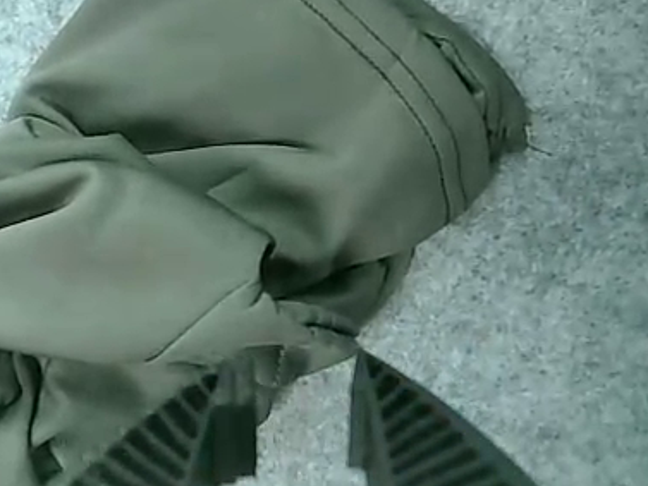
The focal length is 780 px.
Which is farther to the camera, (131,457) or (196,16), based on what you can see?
(196,16)

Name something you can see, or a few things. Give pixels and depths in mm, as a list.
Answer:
- crumpled olive shirt (183, 181): 215 mm

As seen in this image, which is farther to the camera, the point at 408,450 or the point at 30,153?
the point at 30,153

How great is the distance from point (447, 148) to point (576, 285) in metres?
0.058

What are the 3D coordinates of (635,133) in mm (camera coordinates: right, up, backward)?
(92, 33, -238)

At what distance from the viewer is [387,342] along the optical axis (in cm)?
23.5

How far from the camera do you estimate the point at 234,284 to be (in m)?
0.201

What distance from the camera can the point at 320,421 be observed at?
0.763 ft

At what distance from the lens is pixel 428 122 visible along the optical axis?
21.8cm

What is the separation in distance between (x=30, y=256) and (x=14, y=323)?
18 mm

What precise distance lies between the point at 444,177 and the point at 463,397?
67mm

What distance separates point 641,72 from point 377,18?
8.2cm

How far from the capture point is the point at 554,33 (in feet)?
0.768

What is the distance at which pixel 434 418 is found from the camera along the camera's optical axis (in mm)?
115

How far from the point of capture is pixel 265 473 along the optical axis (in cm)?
23.9

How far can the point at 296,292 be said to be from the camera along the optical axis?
0.219 metres

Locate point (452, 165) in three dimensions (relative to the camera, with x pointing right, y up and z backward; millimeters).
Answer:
(36, 22, -223)

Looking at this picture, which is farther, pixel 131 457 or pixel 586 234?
pixel 586 234
